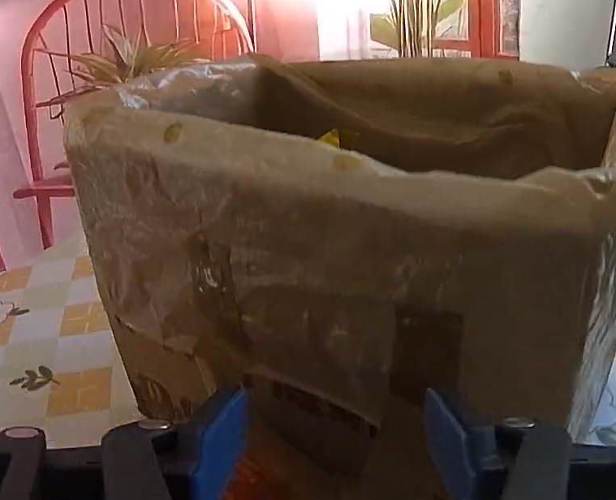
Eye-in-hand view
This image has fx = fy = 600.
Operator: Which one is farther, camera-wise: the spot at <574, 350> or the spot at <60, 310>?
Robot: the spot at <60, 310>
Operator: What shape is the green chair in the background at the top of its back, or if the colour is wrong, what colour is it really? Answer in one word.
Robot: Pink
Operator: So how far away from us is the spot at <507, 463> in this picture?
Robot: 8.3 cm
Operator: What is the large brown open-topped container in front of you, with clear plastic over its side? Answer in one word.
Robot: Box
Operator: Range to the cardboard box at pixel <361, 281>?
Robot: 23.1 cm
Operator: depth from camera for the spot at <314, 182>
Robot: 22.0 cm
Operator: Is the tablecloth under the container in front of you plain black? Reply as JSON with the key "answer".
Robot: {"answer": "no"}
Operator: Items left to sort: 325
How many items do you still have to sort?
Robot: 325 items are left.
